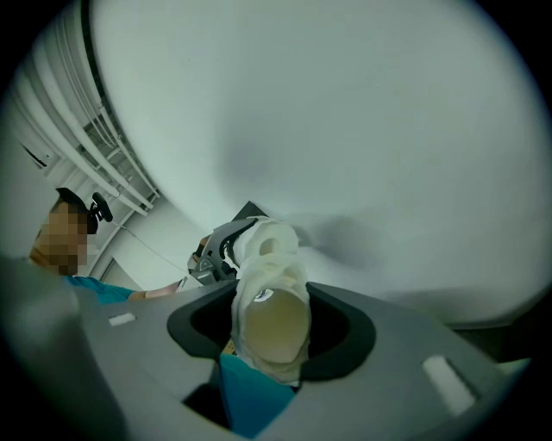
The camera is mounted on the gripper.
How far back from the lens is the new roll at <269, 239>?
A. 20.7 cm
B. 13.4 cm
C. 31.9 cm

A

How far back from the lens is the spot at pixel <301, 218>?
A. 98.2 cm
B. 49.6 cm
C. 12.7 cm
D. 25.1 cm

D

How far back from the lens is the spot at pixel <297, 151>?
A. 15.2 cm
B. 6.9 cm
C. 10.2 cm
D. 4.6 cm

A

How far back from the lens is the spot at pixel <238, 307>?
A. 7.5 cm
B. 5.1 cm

A

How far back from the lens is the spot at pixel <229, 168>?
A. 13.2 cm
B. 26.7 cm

B

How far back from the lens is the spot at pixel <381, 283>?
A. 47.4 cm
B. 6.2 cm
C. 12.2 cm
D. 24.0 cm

D

